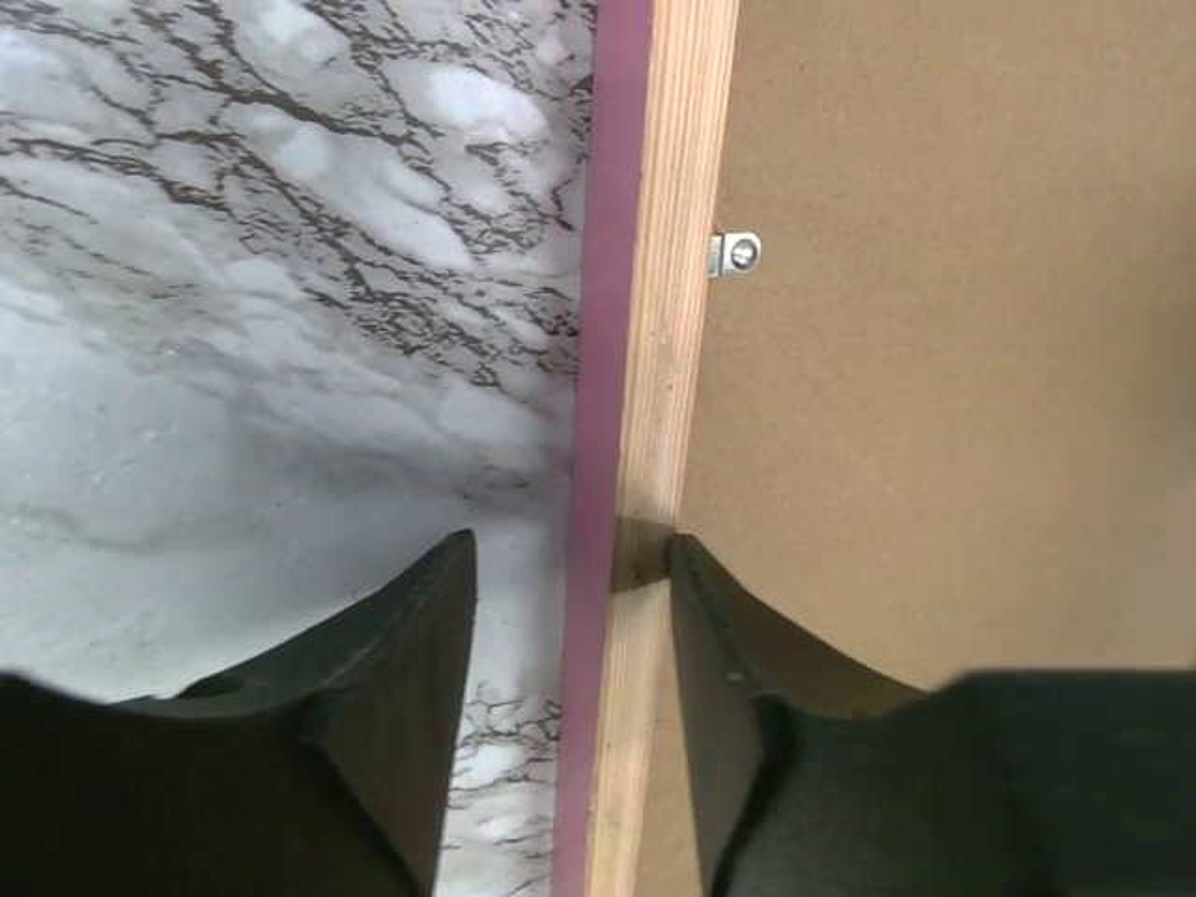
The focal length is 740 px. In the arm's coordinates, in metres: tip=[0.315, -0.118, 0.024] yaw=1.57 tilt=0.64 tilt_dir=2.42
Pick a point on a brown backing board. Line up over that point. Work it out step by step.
Brown backing board: pixel (944, 447)
Where the gripper would land: (548, 523)
Offset right in the image ≈ 0.111 m
Offset up in the image ≈ 0.001 m
Image right, in the arm's axes = (cos(yaw), sin(yaw)) = (cos(1.57), sin(1.57)) = (0.001, 1.000)
Image up, in the arm's axes = (-sin(yaw), cos(yaw)) = (-1.000, 0.001)
Move = offset right · image right + offset up · image up = 0.111 · (0.001, 1.000) + 0.001 · (-1.000, 0.001) = (-0.001, 0.111) m
Goal = tip + move = (0.315, -0.118) + (-0.001, 0.111) = (0.314, -0.007) m
Distance to move = √((-0.001)² + 0.111²) = 0.111 m
Lined up already (within 0.02 m)? 0.111 ≥ 0.02, so no
